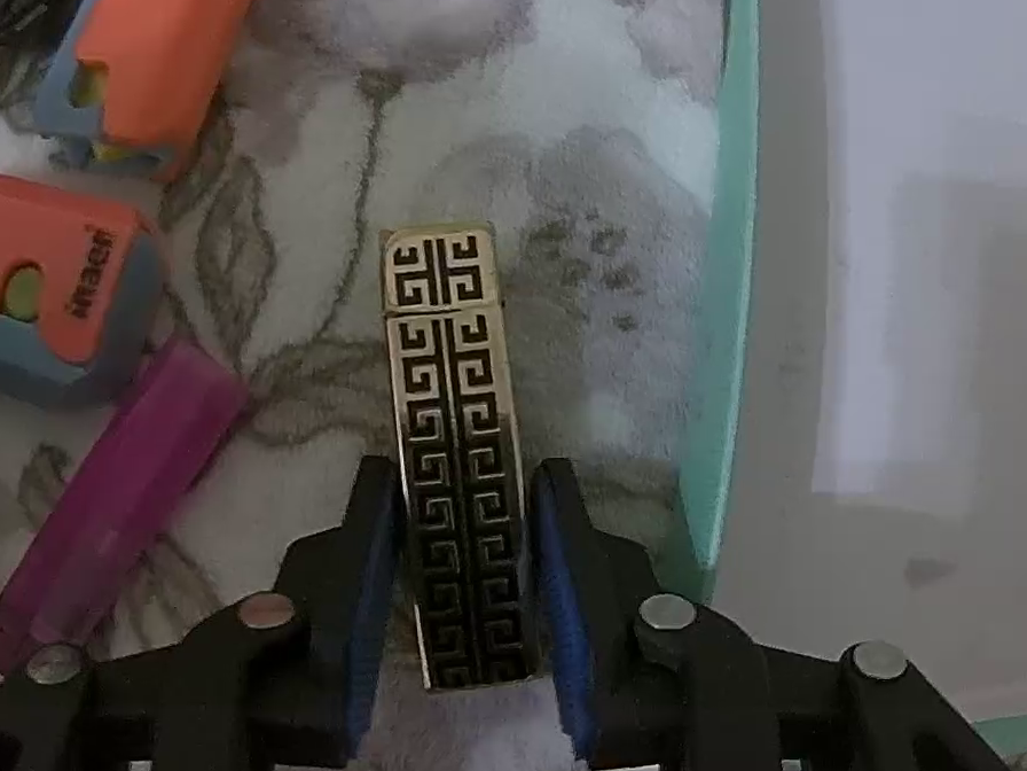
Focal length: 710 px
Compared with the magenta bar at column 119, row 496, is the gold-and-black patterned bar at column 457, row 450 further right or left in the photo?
Right
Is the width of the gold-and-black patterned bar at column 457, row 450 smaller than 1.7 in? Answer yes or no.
Yes
